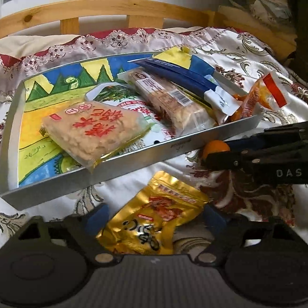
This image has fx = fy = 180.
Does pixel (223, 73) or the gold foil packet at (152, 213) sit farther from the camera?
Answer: pixel (223, 73)
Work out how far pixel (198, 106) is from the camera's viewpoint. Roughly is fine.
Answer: about 195 millimetres
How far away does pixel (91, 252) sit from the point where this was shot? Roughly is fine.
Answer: about 59 millimetres
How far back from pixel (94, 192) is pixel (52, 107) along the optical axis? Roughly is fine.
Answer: about 78 millimetres
